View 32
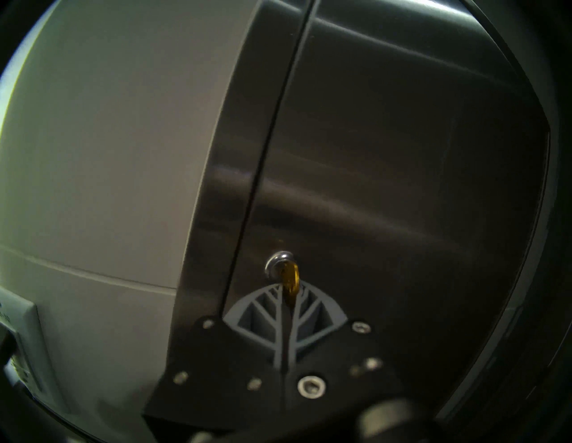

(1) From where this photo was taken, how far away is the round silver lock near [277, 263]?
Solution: 11.4 cm
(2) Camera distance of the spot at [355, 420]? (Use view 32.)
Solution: 4.1 cm
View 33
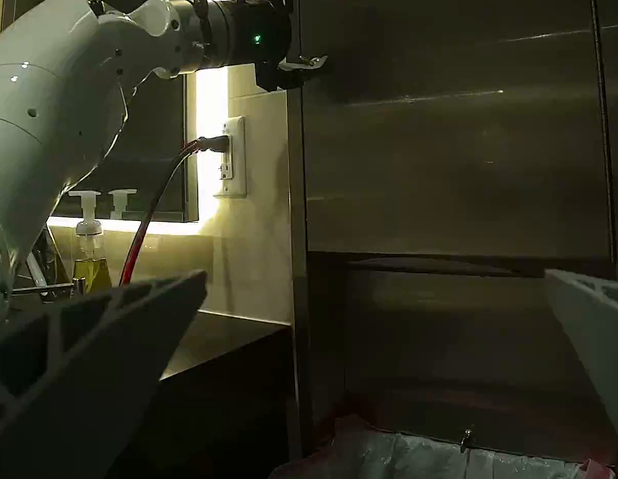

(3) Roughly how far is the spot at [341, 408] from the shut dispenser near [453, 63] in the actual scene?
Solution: 51.4 cm
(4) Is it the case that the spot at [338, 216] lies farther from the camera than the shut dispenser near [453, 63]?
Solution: Yes
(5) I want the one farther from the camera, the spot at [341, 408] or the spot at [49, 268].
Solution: The spot at [49, 268]
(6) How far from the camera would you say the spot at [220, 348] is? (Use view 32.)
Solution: 6.6 cm
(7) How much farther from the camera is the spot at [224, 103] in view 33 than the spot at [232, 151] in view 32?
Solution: 66.1 cm
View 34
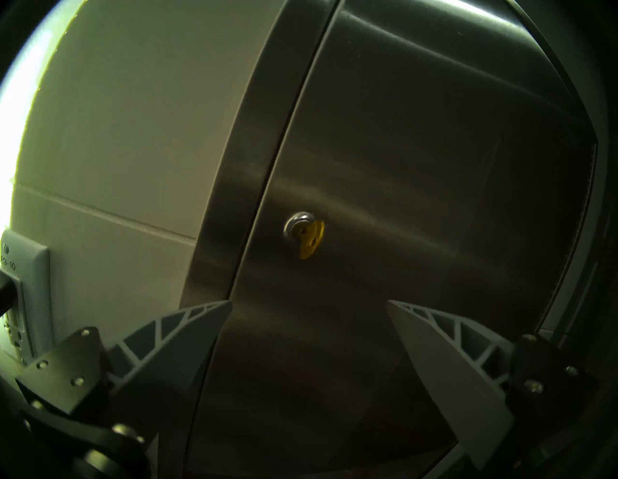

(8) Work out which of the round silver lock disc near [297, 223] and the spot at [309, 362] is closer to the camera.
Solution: The round silver lock disc near [297, 223]
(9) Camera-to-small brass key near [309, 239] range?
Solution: 12.9 cm
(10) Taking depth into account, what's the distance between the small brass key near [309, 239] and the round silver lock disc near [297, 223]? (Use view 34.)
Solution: 1.1 cm
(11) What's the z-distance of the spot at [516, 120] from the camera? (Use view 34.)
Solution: 13.9 cm
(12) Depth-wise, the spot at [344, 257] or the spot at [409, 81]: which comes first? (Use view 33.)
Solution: The spot at [409, 81]
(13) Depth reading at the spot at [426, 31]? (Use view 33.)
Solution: 54.8 cm
